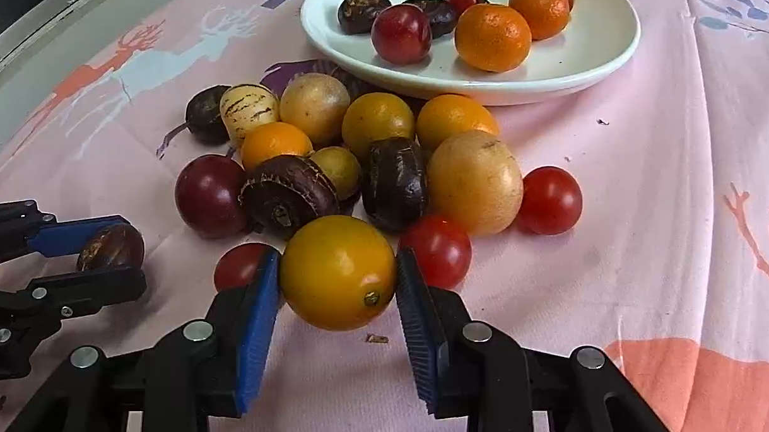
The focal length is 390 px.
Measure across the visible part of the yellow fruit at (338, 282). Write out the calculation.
Actual size ≈ 3.6 cm
Edge pixels: (338, 215), (338, 331)
Size in the image = 331 - 215 = 116 px
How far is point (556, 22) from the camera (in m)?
0.220
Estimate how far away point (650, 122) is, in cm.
17.5
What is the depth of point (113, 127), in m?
0.289
